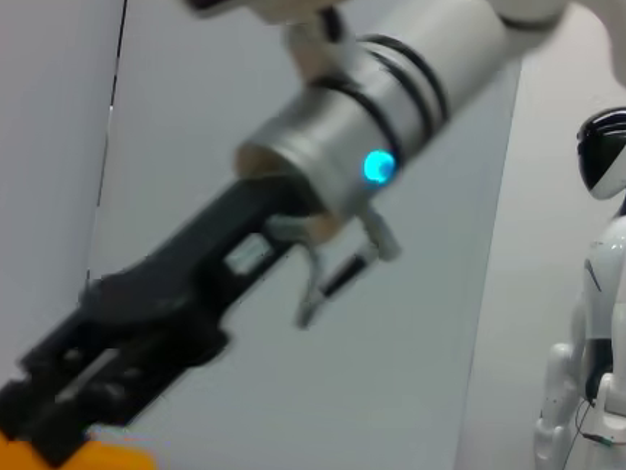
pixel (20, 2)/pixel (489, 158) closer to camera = Pixel (20, 2)
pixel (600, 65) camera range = 260 centimetres
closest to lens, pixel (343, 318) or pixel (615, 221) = Pixel (343, 318)
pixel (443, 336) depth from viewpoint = 85 centimetres
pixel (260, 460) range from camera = 87 centimetres
